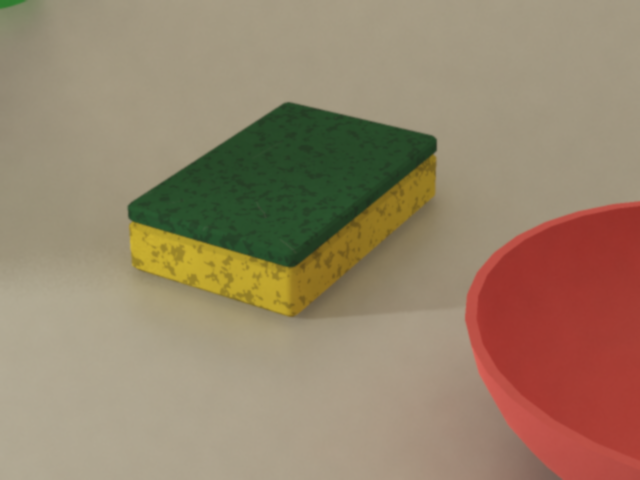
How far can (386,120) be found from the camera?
59.3 cm

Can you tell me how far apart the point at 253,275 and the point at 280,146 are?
71mm

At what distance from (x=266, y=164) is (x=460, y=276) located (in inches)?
3.04

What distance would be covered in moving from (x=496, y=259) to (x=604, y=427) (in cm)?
5.5

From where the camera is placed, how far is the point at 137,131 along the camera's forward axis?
58.5 cm

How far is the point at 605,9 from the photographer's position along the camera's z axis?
0.71 m

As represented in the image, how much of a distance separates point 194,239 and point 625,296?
0.14 m

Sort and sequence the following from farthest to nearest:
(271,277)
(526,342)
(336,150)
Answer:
(336,150), (271,277), (526,342)

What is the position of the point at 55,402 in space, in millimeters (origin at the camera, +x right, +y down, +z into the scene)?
(-76, 47, 420)

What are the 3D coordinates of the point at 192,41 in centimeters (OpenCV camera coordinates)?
(-5.9, -9.1, 67.2)

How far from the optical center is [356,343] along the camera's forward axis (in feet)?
1.47

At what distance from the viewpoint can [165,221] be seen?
0.47 metres

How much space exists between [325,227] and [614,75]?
225 millimetres

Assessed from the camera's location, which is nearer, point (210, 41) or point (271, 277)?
point (271, 277)

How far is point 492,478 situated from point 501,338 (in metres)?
0.04

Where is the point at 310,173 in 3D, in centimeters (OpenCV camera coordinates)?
(-0.3, -2.3, 49.4)

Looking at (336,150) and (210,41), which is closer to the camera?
(336,150)

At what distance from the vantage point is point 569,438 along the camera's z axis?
33.3 centimetres

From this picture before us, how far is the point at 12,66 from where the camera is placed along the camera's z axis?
2.121 ft

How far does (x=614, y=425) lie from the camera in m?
0.40

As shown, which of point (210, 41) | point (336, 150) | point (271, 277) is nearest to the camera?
point (271, 277)

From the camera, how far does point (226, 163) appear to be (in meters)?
0.50

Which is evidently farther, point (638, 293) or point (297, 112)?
point (297, 112)
